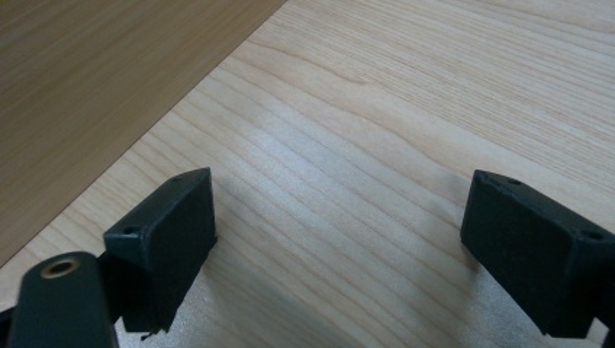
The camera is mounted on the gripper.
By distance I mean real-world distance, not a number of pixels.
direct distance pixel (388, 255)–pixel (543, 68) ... 0.116 m
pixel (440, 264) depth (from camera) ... 0.107 m
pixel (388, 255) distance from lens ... 0.109 m
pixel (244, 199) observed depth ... 0.122 m
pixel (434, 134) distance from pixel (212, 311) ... 0.108 m
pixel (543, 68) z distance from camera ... 0.143 m
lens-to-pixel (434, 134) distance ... 0.131 m
